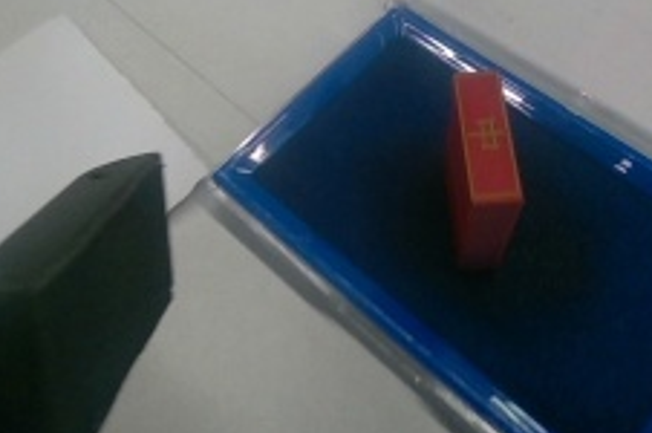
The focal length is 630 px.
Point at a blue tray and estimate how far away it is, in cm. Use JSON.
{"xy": [555, 339], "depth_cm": 15.1}
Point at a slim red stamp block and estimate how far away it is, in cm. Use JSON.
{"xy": [483, 174], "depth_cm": 12.7}
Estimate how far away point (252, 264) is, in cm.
18.3
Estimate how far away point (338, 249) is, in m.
0.167
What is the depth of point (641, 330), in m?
0.151
